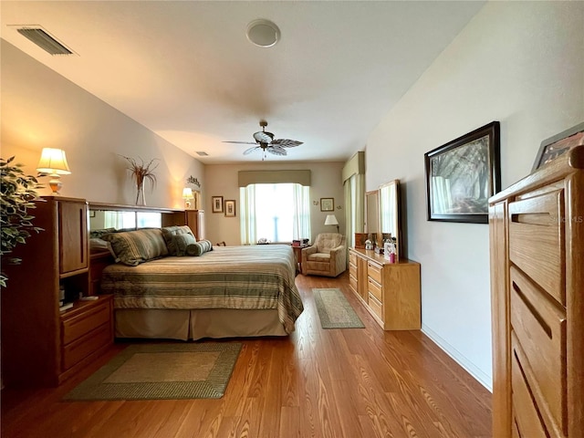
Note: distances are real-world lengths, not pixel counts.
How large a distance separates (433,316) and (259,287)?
1.78 meters

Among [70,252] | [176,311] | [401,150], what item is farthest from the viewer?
[401,150]

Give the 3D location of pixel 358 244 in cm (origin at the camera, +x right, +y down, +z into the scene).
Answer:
(114, 43, 429)

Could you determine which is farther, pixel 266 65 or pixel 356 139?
pixel 356 139

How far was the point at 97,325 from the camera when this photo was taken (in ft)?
7.59

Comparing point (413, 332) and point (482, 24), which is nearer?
point (482, 24)

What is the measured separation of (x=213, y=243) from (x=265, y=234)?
136 cm

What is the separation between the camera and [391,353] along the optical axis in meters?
2.29

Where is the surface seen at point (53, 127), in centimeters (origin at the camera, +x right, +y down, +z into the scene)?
(-228, -88, 238)

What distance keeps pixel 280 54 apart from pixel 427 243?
232 centimetres

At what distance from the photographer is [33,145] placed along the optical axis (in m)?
2.21

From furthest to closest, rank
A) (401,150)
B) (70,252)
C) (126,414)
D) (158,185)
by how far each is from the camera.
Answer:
1. (158,185)
2. (401,150)
3. (70,252)
4. (126,414)

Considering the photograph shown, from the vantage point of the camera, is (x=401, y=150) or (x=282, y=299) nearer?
(x=282, y=299)

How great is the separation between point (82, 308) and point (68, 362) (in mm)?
408

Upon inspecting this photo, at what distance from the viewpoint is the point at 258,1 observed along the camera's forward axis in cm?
168

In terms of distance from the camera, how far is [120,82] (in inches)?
103

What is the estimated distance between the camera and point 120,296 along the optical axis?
8.39 ft

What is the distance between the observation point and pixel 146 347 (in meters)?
2.50

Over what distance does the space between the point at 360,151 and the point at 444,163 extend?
8.99ft

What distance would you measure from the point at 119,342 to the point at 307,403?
2125 millimetres

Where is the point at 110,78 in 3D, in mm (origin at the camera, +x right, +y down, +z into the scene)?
(-1839, -1422, 2529)

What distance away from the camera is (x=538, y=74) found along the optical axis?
1.39 meters

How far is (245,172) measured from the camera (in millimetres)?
6348
